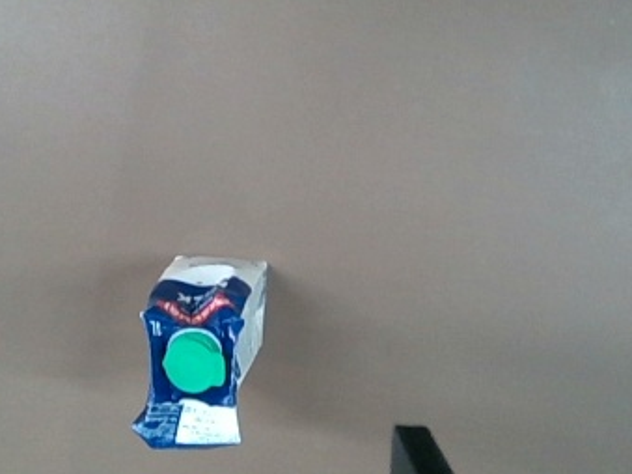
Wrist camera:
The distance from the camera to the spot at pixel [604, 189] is 58 centimetres.
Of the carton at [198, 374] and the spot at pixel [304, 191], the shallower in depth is the carton at [198, 374].
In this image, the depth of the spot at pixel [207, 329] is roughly 40 centimetres.
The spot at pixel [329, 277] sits 58 centimetres from the camera.
